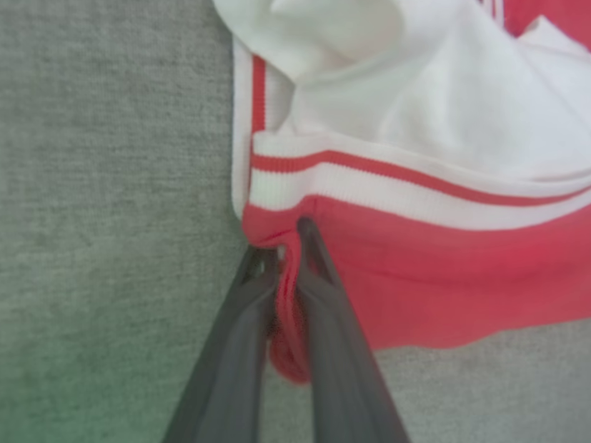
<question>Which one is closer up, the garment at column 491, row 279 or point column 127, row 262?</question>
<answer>point column 127, row 262</answer>
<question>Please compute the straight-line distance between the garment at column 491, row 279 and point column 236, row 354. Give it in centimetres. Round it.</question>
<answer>9 centimetres</answer>
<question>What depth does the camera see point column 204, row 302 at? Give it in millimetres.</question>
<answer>90 millimetres</answer>
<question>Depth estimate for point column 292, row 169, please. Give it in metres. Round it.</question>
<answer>0.09 metres</answer>
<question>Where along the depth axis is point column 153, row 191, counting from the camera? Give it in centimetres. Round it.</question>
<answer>8 centimetres</answer>
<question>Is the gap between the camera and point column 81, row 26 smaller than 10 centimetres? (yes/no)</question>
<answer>yes</answer>
